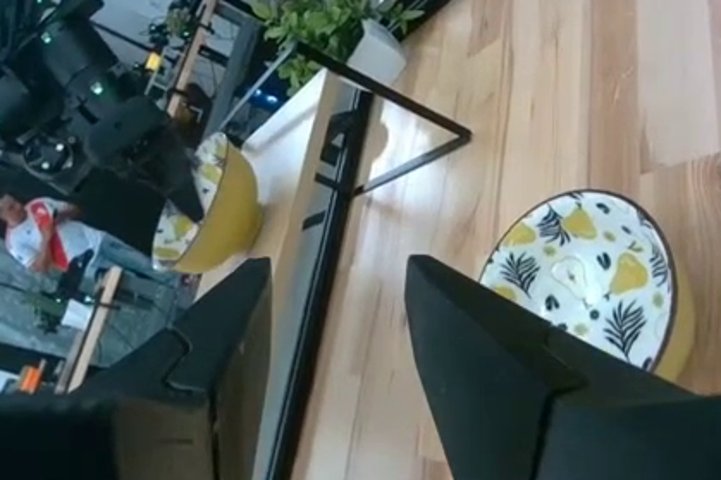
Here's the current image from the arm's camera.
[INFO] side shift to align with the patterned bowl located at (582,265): Right by 16 cm.
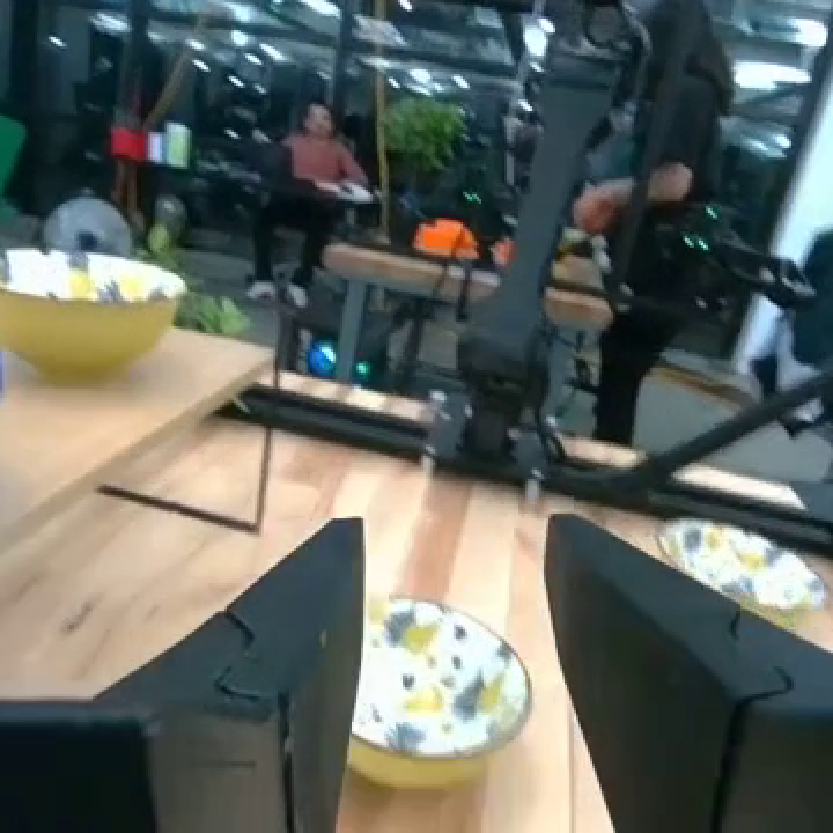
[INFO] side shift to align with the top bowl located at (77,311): Left by 17 cm.
